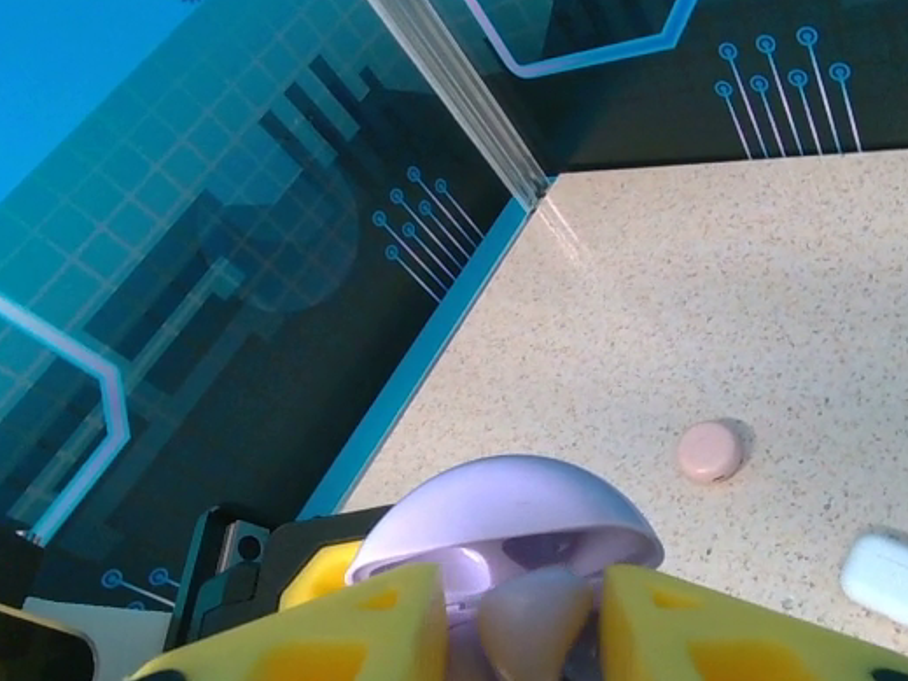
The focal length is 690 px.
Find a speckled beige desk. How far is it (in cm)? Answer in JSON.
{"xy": [859, 305], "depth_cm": 53.8}
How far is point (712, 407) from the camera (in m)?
0.555
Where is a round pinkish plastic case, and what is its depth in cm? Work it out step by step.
Location: (711, 449)
Edges: (677, 453), (742, 453)
Apparent size = 742 - 677 = 65 px
Physical size ≈ 4.7 cm
Depth = focal length · physical size / apparent size = 690 · 4.7 / 65 = 49.9 cm
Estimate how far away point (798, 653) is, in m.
0.067
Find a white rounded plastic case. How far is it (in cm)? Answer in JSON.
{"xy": [903, 580], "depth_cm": 38.9}
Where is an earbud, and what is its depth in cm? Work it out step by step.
Location: (527, 617)
Edges: (477, 630), (569, 651)
Apparent size = √((569 - 477)² + (651 - 630)²) = 94 px
Physical size ≈ 1.2 cm
Depth = focal length · physical size / apparent size = 690 · 1.2 / 94 = 8.8 cm
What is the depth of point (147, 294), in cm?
64.7
